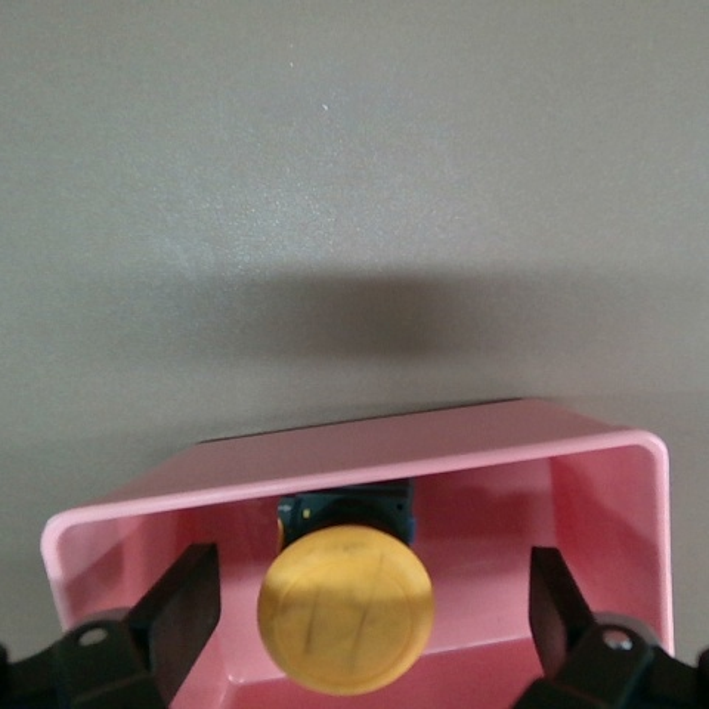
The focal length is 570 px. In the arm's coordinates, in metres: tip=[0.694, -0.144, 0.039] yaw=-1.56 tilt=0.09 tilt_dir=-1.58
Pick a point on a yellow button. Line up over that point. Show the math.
Yellow button: pixel (343, 609)
Where the gripper would land: (379, 564)
Offset right in the image ≈ -0.009 m
Offset up in the image ≈ 0.010 m (measured in the arm's xy plane; from this camera angle, the point appears below the landing spot)
Image right, in the arm's axes = (cos(yaw), sin(yaw)) = (cos(-1.56), sin(-1.56)) = (0.011, -1.000)
Image up, in the arm's axes = (-sin(yaw), cos(yaw)) = (1.000, 0.011)
Move = offset right * image right + offset up * image up = -0.009 * (0.011, -1.000) + 0.010 * (1.000, 0.011) = (0.010, 0.009) m
Target = tip + move = (0.694, -0.144) + (0.010, 0.009) = (0.704, -0.135) m
Distance to move = sqrt(0.010^2 + 0.009^2) = 0.013 m
Lined up before moving (within 0.02 m)? 0.013 < 0.02, so yes
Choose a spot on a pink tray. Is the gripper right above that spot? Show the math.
Pink tray: pixel (386, 445)
Where the gripper would land: (379, 564)
Offset right in the image ≈ 0.002 m
Offset up in the image ≈ 0.036 m
Image right, in the arm's axes = (cos(yaw), sin(yaw)) = (cos(-1.56), sin(-1.56)) = (0.011, -1.000)
Image up, in the arm's axes = (-sin(yaw), cos(yaw)) = (1.000, 0.011)
Move = offset right * image right + offset up * image up = 0.002 * (0.011, -1.000) + 0.036 * (1.000, 0.011) = (0.036, -0.002) m
Target = tip + move = (0.694, -0.144) + (0.036, -0.002) = (0.730, -0.146) m
Distance to move = sqrt(0.036^2 + (-0.002)^2) = 0.036 m
Lined up (within 0.02 m)? 0.036 >= 0.02, so no
